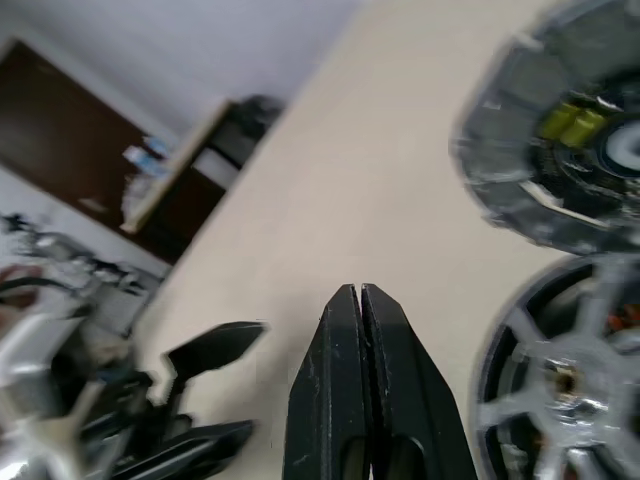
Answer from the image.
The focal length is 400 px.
<question>Which has more distance from the camera: the spot at x=39, y=459 or the spot at x=612, y=391?</question>
<answer>The more distant is the spot at x=39, y=459.</answer>
<question>Is the rotor near x=565, y=385 less than 6 centimetres out from the lens? Return a boolean.</question>
<answer>False</answer>
<question>How far does the lid near x=559, y=149 lie from the point of view of this shot?</question>
<answer>About 10.0 centimetres from the camera.</answer>
<question>Find the distance between the rotor near x=565, y=385 and the lid near x=559, y=149.</question>
<answer>They're about 6.3 centimetres apart.</answer>
<question>In this picture, how far from the camera is the spot at x=595, y=22?</question>
<answer>It's about 7.5 centimetres away.</answer>
<question>If I'm looking through this camera, how far away is the spot at x=611, y=429?</question>
<answer>Close to 9.0 centimetres.</answer>
